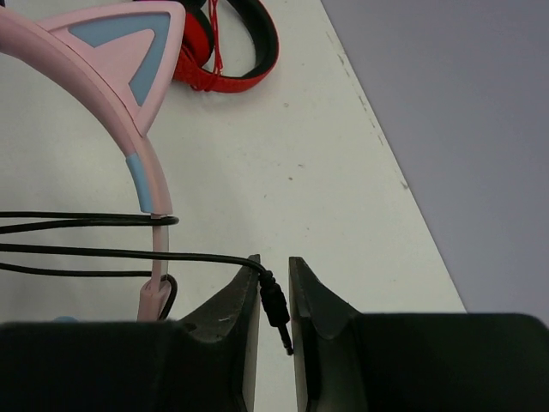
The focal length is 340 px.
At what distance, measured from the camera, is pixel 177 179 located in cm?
37.9

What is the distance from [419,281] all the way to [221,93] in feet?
1.321

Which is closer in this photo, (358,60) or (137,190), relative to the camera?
(137,190)

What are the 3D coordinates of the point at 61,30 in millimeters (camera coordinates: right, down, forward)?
(-77, -63, 118)

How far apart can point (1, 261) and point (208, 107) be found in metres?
0.262

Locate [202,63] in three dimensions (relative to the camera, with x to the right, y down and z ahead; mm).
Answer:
(-85, -161, 374)

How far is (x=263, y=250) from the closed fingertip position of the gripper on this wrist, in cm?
26.4

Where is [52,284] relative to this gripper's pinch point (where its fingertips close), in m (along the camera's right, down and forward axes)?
(-0.204, 0.046, 0.156)

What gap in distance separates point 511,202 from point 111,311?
1.637ft

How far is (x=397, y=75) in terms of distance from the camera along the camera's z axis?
1.646ft

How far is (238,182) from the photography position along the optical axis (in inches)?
16.30

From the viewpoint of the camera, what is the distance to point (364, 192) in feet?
1.662

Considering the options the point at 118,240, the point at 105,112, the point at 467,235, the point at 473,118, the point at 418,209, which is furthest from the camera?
the point at 418,209

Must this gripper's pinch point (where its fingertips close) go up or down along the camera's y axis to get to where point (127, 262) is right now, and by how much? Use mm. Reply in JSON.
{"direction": "down", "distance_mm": 31}

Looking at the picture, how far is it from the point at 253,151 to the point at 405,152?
0.260 meters

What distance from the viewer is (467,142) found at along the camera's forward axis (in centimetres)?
46.2

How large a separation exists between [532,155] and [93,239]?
506 millimetres

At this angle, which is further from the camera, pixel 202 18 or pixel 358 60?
pixel 358 60

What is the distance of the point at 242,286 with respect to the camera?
0.343ft

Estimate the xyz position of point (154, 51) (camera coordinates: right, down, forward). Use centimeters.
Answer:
(-4.6, -5.8, 12.4)

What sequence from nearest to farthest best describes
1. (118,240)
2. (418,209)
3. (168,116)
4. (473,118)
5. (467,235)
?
(118,240) → (168,116) → (473,118) → (467,235) → (418,209)

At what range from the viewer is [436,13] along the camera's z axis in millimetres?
430

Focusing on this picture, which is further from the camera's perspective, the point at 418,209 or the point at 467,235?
the point at 418,209

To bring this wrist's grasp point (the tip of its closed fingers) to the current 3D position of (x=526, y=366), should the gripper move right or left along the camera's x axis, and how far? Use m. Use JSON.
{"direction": "right", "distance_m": 0.025}

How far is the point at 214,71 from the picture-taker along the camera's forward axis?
1.207 ft

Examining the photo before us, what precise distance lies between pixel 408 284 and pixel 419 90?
287 millimetres

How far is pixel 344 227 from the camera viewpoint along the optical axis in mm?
476
